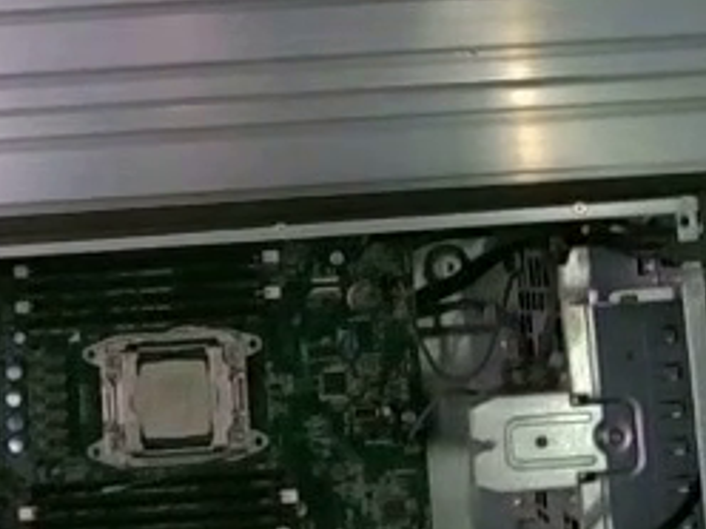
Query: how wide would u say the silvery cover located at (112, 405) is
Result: About 8.3cm across.
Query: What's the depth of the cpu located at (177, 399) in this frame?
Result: Around 64.6cm.
